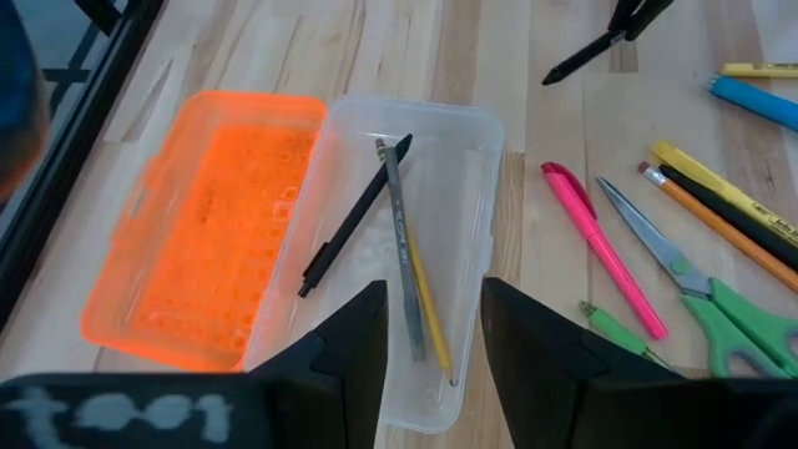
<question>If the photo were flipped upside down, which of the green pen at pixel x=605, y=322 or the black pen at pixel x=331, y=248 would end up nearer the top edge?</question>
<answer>the green pen</answer>
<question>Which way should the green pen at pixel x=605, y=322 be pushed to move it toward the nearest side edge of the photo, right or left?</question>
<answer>right</answer>
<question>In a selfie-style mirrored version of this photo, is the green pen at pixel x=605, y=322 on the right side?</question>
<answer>no</answer>
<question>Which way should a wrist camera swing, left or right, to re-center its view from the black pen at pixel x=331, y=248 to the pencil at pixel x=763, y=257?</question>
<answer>right</answer>
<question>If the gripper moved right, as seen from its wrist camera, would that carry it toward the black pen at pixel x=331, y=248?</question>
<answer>no</answer>
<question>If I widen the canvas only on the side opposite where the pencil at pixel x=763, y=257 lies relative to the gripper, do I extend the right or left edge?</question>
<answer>left</answer>
